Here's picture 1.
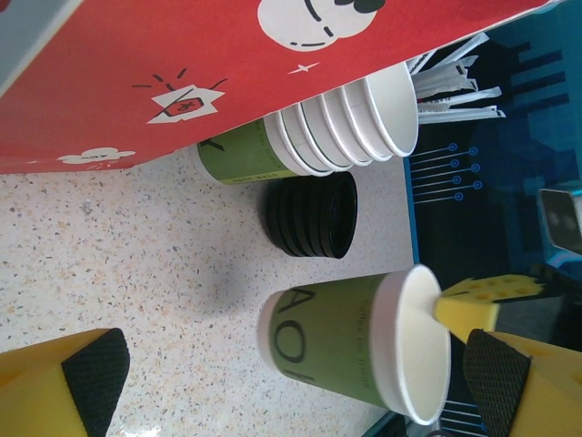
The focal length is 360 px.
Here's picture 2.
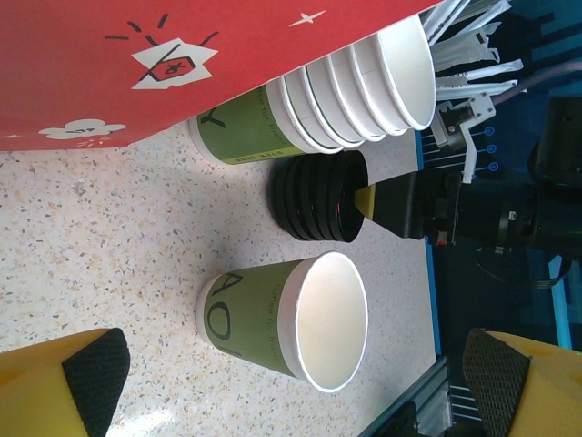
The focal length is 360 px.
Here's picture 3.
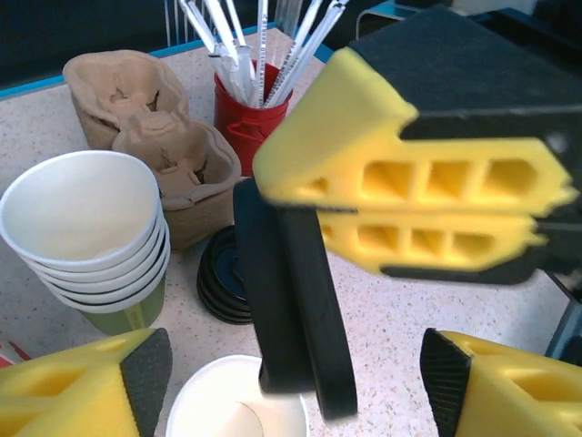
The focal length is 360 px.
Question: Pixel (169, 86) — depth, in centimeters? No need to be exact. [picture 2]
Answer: Somewhere near 14 centimetres.

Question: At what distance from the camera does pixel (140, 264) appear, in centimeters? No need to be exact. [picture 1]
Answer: It's about 26 centimetres away.

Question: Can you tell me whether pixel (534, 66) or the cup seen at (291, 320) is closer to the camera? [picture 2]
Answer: The cup seen at (291, 320) is closer.

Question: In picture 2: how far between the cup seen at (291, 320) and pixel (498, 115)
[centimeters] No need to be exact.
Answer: They're about 71 centimetres apart.

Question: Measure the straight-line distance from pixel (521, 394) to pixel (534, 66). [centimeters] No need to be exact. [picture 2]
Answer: Straight line: 80 centimetres.

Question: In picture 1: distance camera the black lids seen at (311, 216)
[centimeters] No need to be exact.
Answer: Roughly 33 centimetres from the viewpoint.

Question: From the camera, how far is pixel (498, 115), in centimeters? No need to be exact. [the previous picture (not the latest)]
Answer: I'd say 70 centimetres.

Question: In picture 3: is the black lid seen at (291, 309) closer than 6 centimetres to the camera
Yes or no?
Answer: No

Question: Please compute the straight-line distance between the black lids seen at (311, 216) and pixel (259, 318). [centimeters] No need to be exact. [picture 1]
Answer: Estimated: 12 centimetres.

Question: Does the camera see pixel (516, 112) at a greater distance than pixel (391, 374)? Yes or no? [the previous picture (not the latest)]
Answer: Yes

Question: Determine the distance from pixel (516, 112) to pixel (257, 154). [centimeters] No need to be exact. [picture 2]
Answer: They're about 65 centimetres apart.

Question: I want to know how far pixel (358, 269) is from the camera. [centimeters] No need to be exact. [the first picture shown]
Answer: It's roughly 53 centimetres from the lens.

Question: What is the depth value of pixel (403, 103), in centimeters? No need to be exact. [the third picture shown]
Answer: Roughly 6 centimetres from the viewpoint.

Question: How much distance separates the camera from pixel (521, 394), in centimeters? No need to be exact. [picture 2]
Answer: 7 centimetres, roughly.

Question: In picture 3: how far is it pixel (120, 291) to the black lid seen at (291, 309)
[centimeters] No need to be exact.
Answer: Close to 19 centimetres.

